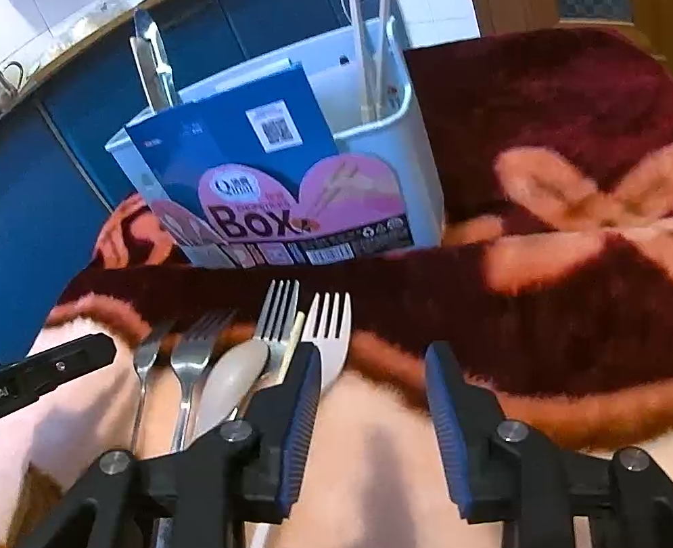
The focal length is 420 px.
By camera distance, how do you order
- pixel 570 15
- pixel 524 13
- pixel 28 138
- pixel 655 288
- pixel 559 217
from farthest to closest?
pixel 524 13 > pixel 570 15 > pixel 28 138 > pixel 559 217 > pixel 655 288

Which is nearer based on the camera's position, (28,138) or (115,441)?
(115,441)

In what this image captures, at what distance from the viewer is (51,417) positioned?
24.5 cm

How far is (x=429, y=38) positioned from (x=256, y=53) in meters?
0.80

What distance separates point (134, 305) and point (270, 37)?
2.860 feet

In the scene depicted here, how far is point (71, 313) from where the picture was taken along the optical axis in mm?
325

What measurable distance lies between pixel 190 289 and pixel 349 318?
0.13 m

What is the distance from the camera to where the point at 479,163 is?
0.830 ft

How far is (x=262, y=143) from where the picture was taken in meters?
0.19

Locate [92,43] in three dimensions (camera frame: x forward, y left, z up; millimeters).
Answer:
(568, 453, 402)

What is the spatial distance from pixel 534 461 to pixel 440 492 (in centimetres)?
8.2

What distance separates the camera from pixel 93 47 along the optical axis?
1.915 ft

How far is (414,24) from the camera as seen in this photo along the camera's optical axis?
134.1 centimetres

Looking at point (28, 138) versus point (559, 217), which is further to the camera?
point (28, 138)

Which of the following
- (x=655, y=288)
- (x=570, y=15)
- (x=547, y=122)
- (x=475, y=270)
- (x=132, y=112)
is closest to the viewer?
(x=655, y=288)

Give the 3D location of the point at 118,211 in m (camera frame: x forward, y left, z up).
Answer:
(0.416, 0.246, 0.066)

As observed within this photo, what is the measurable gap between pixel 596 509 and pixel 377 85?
214 mm

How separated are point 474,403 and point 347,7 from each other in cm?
130.6

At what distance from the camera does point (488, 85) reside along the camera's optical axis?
0.32m

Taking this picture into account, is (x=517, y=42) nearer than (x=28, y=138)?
Yes

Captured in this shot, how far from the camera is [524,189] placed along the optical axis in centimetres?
23.5

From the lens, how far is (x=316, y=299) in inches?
8.44

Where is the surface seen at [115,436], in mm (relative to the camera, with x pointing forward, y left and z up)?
(212, 134, -99)
